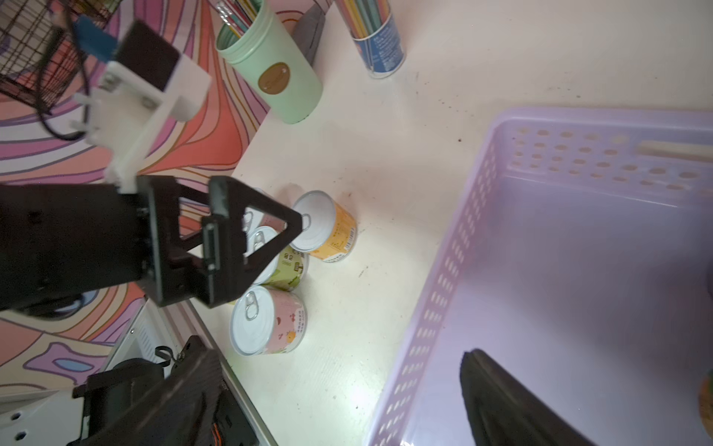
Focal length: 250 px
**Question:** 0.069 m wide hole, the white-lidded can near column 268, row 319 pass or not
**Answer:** No

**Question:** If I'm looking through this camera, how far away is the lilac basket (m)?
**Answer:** 0.223

